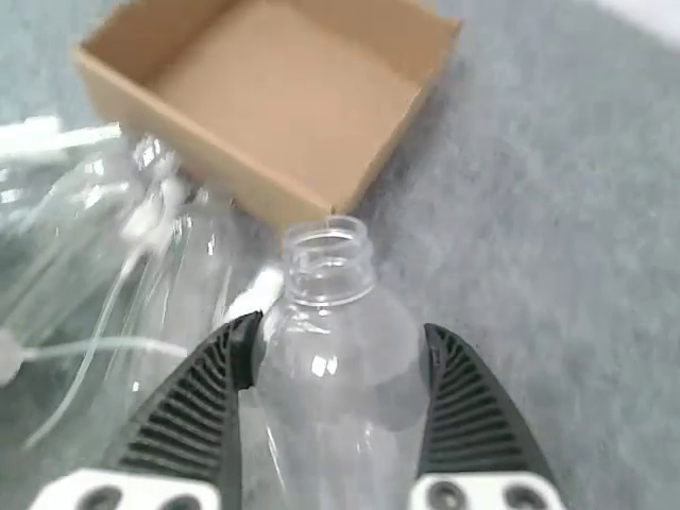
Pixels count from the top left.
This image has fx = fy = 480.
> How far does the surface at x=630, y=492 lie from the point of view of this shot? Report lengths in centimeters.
25.9 centimetres
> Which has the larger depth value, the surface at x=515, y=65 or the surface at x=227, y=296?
the surface at x=515, y=65
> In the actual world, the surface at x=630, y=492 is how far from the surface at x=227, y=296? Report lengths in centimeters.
24.4 centimetres
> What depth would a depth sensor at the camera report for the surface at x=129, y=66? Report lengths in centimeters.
29.2 centimetres
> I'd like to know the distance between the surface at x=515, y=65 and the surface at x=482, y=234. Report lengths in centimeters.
16.4 centimetres
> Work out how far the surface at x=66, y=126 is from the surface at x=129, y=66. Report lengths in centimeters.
5.7 centimetres
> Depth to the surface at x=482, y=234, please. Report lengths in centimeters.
31.7 centimetres
